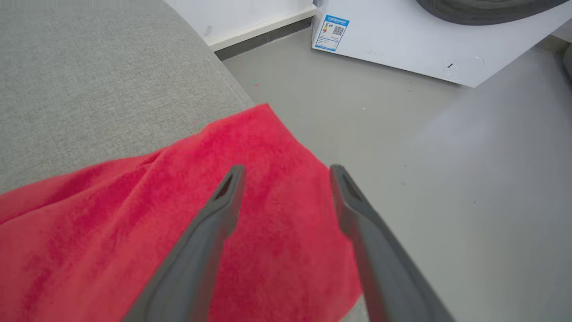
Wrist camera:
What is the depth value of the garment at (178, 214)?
About 12.8 cm
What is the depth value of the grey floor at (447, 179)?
About 55.5 cm
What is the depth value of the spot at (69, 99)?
About 15.4 cm
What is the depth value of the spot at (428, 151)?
About 58.2 cm
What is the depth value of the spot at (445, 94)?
About 68.7 cm
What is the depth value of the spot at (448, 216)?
About 51.0 cm
